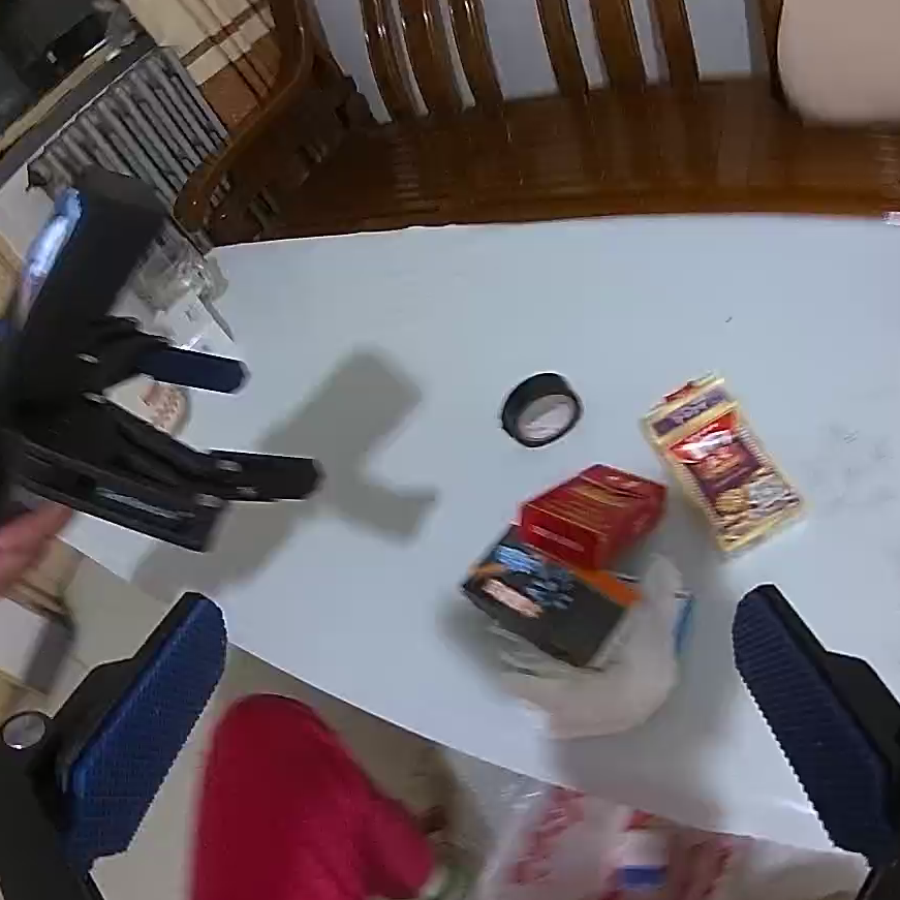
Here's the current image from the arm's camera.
The horizontal direction the gold packet seen at (723, 461) must move in the image to reach the dark box seen at (548, 600) is left.
If the robot picked up the black tape roll seen at (542, 409), it would carry it to the gold packet seen at (723, 461) by moving it to the right in the frame.
camera-frame move from the gold packet seen at (723, 461) to the red box seen at (594, 516): 8.9 centimeters left, 2.8 centimeters down and 3.0 centimeters back
